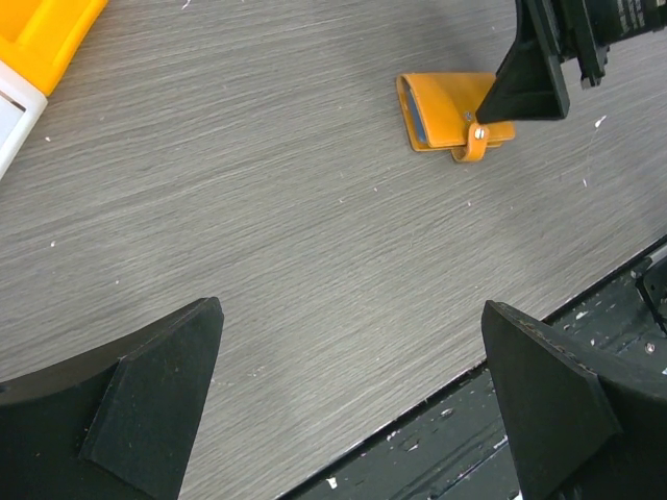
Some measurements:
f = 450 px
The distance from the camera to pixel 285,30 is 0.389 meters.
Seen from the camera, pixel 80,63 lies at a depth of 0.328 meters.
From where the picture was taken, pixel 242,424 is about 0.311 meters away.
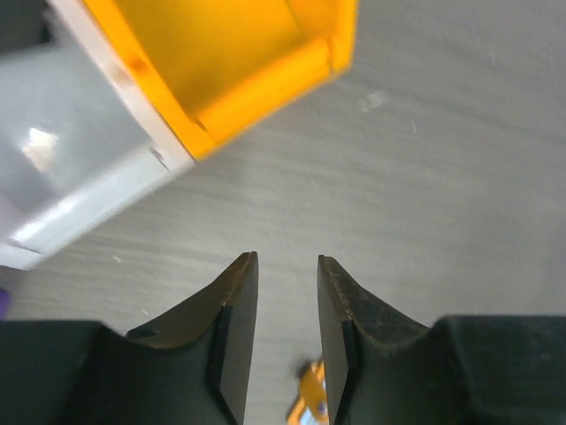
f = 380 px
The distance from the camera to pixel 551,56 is 0.325 meters.
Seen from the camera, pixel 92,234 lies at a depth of 0.268 meters.
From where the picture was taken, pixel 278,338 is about 0.325 meters away.
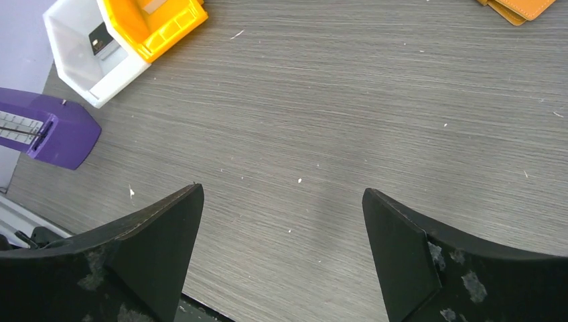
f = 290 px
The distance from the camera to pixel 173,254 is 0.115 meters.
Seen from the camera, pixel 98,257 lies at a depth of 0.070 meters.
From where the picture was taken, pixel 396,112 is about 0.330 meters away.
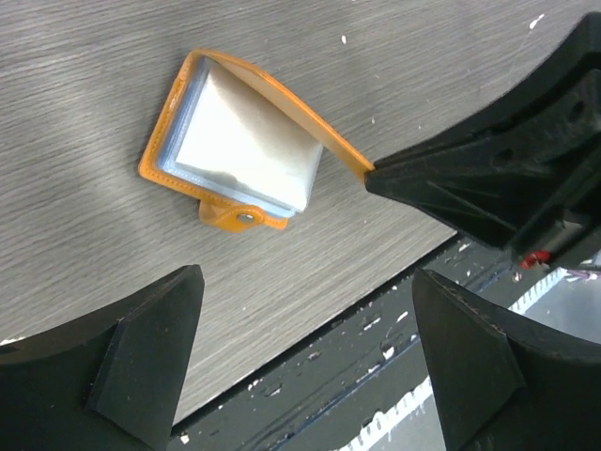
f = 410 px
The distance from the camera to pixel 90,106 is 0.220 meters.
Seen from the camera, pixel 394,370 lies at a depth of 0.356 meters.
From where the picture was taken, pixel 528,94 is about 0.159 meters away.
